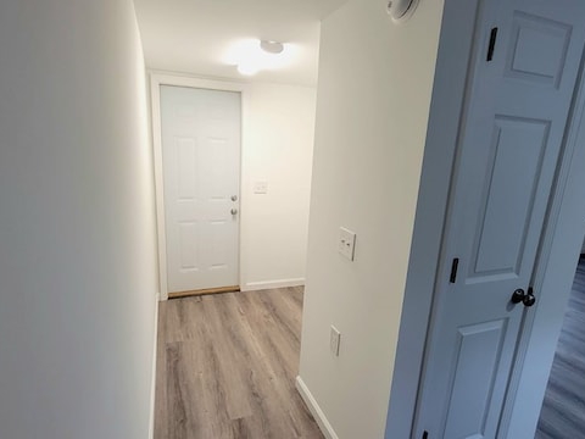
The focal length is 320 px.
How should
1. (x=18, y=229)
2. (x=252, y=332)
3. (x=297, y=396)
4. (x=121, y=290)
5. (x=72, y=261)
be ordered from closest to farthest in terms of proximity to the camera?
(x=18, y=229)
(x=72, y=261)
(x=121, y=290)
(x=297, y=396)
(x=252, y=332)

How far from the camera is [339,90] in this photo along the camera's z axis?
154 centimetres

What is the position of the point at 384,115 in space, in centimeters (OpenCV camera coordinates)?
(35, -41, 126)

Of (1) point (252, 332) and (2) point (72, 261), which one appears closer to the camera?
(2) point (72, 261)

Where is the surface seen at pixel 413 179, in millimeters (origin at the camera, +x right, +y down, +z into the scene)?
(419, -138, 1135)

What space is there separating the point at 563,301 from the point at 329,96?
4.87ft

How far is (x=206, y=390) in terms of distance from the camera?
2.00 m

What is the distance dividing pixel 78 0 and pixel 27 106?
366mm

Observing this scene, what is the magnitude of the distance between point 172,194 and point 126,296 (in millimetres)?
2148

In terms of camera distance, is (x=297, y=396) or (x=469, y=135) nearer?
(x=469, y=135)

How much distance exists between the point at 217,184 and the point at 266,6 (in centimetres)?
189

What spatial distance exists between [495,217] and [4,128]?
1502mm

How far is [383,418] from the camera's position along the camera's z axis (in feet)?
4.30

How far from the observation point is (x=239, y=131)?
3108mm

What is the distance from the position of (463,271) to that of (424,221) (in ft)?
1.08

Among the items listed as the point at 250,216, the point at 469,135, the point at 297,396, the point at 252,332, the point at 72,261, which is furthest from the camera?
the point at 250,216

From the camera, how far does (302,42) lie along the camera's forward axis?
196cm

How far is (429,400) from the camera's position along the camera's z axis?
137cm

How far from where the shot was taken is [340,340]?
1.62 meters

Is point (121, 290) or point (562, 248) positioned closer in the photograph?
point (121, 290)

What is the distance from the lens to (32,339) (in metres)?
0.34

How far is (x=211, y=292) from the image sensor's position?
3.33m

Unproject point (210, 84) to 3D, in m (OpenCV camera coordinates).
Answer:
(-0.77, -1.25, 2.88)
